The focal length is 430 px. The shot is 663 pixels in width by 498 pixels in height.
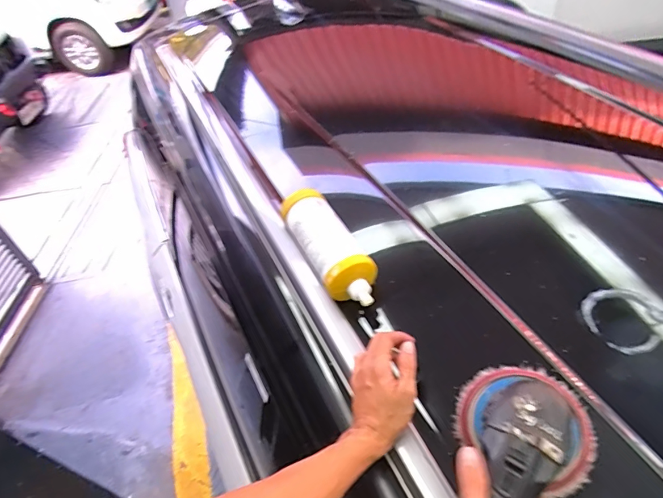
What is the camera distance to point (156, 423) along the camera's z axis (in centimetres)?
223.3

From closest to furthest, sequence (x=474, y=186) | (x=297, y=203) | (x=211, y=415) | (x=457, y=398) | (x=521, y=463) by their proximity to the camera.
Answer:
(x=521, y=463) < (x=457, y=398) < (x=297, y=203) < (x=211, y=415) < (x=474, y=186)

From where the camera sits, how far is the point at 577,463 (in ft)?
1.64

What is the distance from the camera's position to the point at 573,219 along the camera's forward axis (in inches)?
100.69

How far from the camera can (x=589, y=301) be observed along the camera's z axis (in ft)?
2.10

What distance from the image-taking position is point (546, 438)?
40.9 centimetres

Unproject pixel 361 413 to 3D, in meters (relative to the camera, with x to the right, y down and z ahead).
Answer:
(0.036, 0.199, 0.526)

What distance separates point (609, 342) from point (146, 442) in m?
2.19

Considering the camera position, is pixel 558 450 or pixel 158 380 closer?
pixel 558 450

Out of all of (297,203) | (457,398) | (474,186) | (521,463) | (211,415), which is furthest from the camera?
(474,186)

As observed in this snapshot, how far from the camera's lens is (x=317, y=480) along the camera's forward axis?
1.453 feet

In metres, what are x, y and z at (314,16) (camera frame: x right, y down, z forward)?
(-0.077, -1.067, 1.999)

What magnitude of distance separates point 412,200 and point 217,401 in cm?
167.5

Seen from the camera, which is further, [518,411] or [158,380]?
[158,380]

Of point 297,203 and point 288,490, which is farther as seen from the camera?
point 297,203

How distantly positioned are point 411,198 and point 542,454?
2522mm

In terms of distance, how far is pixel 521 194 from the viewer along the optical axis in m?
2.57

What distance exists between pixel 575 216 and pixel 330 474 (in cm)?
259.9

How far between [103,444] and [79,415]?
457mm

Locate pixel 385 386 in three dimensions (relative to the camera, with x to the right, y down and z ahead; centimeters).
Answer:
(6.5, 16.4, 51.8)

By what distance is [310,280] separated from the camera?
8.150 feet

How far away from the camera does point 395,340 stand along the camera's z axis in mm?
565

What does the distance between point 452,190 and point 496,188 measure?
265 millimetres
